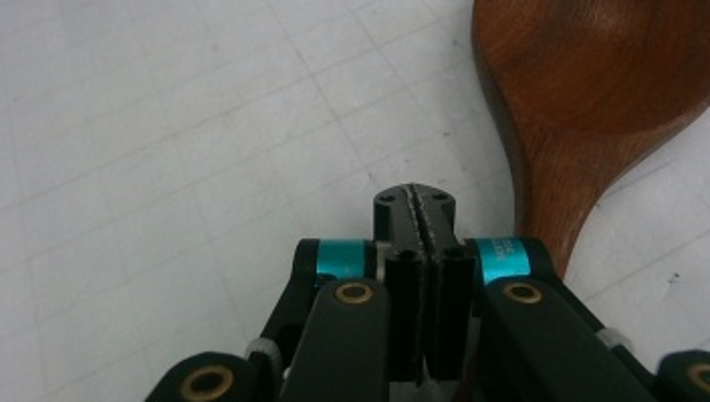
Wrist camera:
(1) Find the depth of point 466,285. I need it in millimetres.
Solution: 70 millimetres
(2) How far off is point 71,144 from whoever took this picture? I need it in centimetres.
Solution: 14.0 centimetres
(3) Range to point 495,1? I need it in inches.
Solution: 5.3 inches
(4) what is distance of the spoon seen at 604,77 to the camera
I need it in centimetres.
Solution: 12.1 centimetres
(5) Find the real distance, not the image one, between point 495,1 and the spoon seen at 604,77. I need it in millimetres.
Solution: 40 millimetres
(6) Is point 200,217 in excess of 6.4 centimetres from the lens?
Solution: yes
